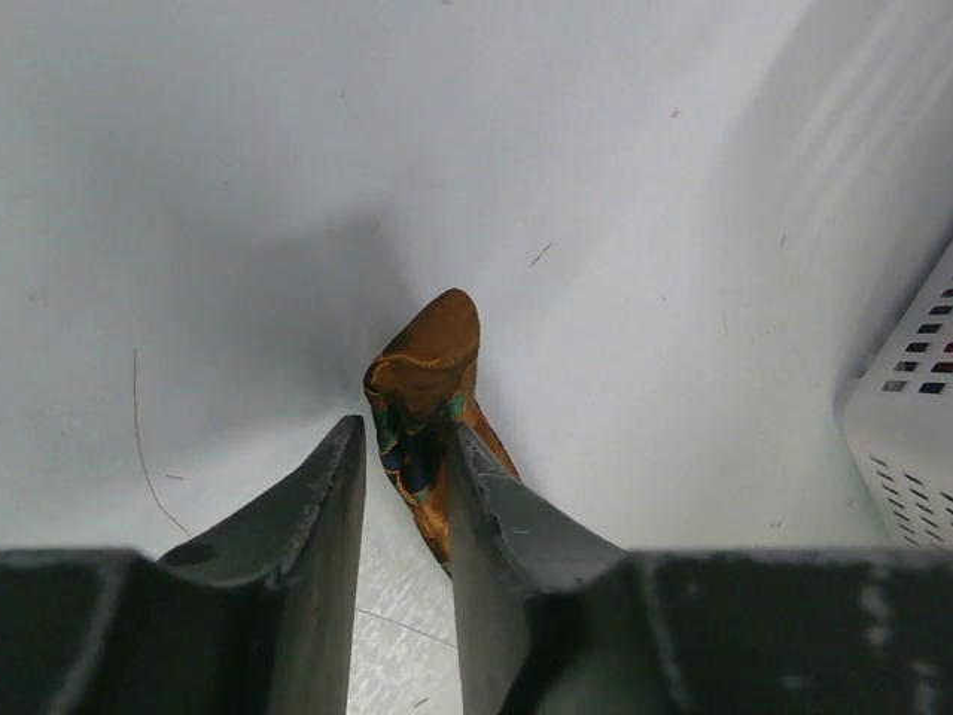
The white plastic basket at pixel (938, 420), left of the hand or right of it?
right
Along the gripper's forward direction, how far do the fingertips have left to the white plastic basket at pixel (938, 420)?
4.8 cm
